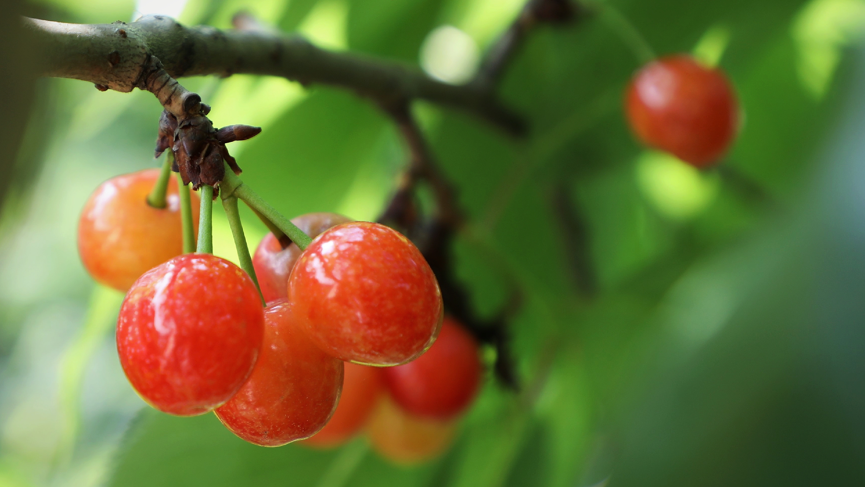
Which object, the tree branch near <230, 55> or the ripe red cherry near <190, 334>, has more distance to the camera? tree branch
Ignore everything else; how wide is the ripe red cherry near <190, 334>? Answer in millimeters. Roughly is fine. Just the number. 20
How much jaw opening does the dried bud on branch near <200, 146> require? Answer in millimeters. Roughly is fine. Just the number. 11
